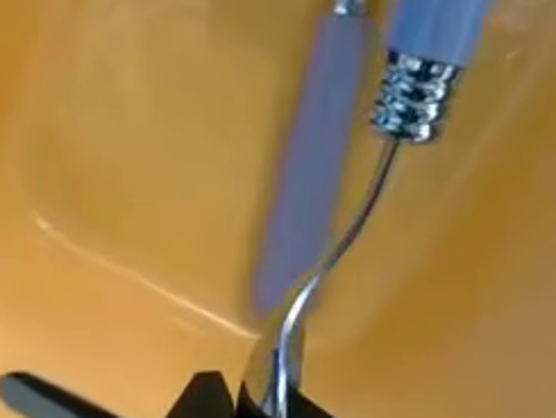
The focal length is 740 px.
**Question:** Kindly provide the distance between point (x=96, y=414) and point (x=14, y=94). In cm, please. Answer in JSON.
**Answer:** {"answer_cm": 8.9}

**Question:** Work out how far point (x=144, y=391) is from the camera's viewpoint. In cm, please. Answer in JSON.
**Answer:** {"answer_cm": 18.1}

**Question:** Between point (x=14, y=94) and point (x=96, y=414), which is nearer the lens? Answer in JSON.
**Answer:** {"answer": "point (x=96, y=414)"}

**Question:** Quick one: point (x=155, y=305) or point (x=64, y=330), which is farther out from the camera? Answer in JSON.
**Answer:** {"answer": "point (x=155, y=305)"}

**Question:** How far off is point (x=366, y=271) from whoever took this picture in cm? Answer in JSON.
**Answer:** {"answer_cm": 20.9}

**Question:** What's the distance from my viewpoint to point (x=146, y=323) in cm? Answer in JSON.
**Answer:** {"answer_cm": 20.1}

